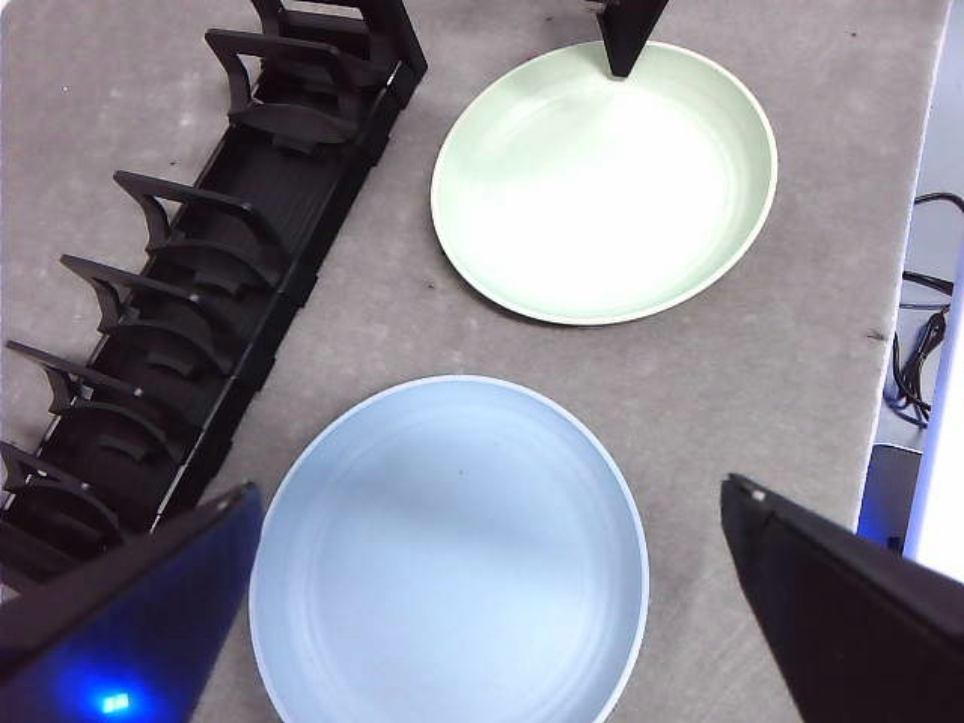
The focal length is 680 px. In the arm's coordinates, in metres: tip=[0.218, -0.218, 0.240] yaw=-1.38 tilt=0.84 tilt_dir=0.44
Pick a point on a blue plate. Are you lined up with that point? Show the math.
Blue plate: at (451, 558)
Spot straight below the gripper: (615, 612)
Error right in the image ≈ -0.083 m
Error up in the image ≈ 0.029 m
Image right, in the arm's axes = (cos(yaw), sin(yaw)) = (cos(-1.38), sin(-1.38)) = (0.190, -0.982)
Image up, in the arm's axes = (-sin(yaw), cos(yaw)) = (0.982, 0.190)
Move = error right · image right + error up · image up = -0.083 · (0.190, -0.982) + 0.029 · (0.982, 0.190) = (0.013, 0.087) m
Target = tip + move = (0.218, -0.218) + (0.013, 0.087) = (0.231, -0.131) m
Distance to move = √(0.013² + 0.087²) = 0.088 m
Lined up (within 0.02 m)? 0.088 ≥ 0.02, so no
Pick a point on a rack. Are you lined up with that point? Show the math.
Rack: at (198, 300)
Spot straight below the gripper: (615, 612)
Error right in the image ≈ -0.202 m
Error up in the image ≈ 0.157 m
Image right, in the arm's axes = (cos(yaw), sin(yaw)) = (cos(-1.38), sin(-1.38)) = (0.190, -0.982)
Image up, in the arm's axes = (-sin(yaw), cos(yaw)) = (0.982, 0.190)
Move = error right · image right + error up · image up = -0.202 · (0.190, -0.982) + 0.157 · (0.982, 0.190) = (0.116, 0.228) m
Target = tip + move = (0.218, -0.218) + (0.116, 0.228) = (0.334, 0.010) m
Distance to move = √(0.116² + 0.228²) = 0.256 m
Lined up (within 0.02 m)? 0.256 ≥ 0.02, so no
